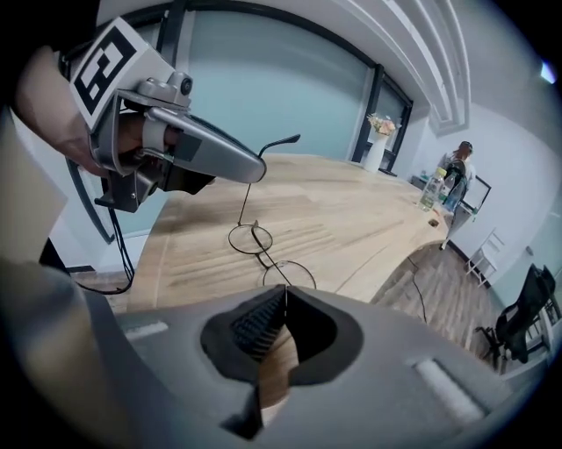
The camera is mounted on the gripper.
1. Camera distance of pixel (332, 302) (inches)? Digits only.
2.9
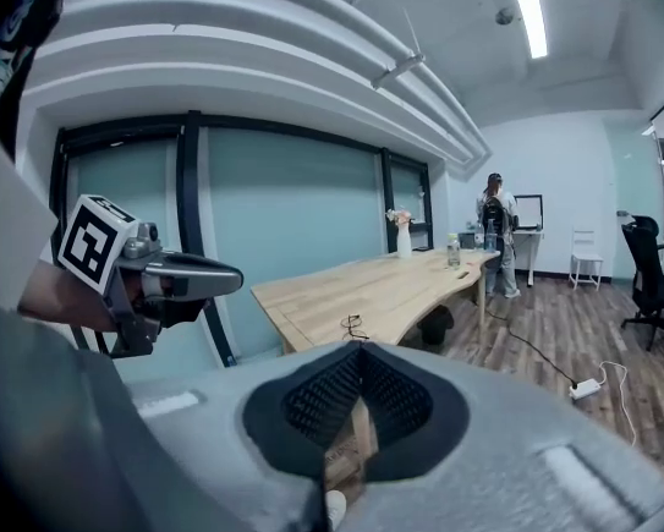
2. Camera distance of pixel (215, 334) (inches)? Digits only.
41.8
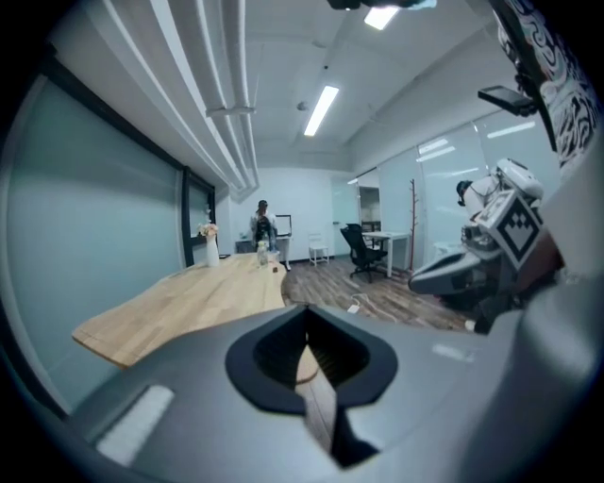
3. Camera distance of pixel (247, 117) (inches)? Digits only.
40.8
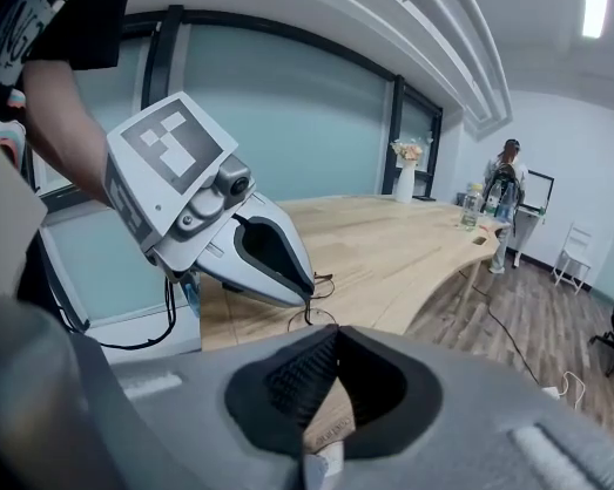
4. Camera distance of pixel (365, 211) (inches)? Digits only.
24.8
